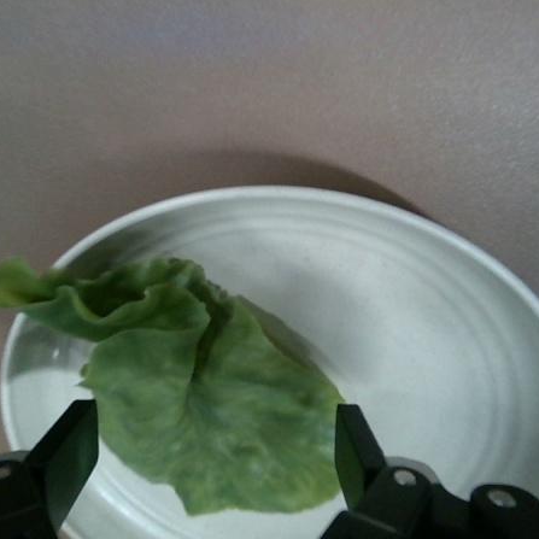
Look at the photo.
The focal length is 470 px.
> Fingertips to the green lettuce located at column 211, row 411, what's the distance, in centimeters?
0.7 centimetres.
